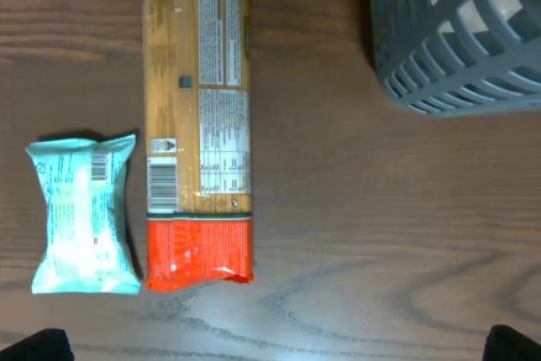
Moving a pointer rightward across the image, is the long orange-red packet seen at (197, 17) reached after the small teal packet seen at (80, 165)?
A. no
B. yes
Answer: B.
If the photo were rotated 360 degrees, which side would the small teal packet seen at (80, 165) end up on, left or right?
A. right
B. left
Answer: B.
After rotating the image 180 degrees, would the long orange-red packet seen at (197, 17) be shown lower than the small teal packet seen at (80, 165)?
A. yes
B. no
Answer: A.
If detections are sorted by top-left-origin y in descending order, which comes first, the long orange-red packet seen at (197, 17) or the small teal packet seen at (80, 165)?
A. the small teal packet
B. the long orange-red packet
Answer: A.
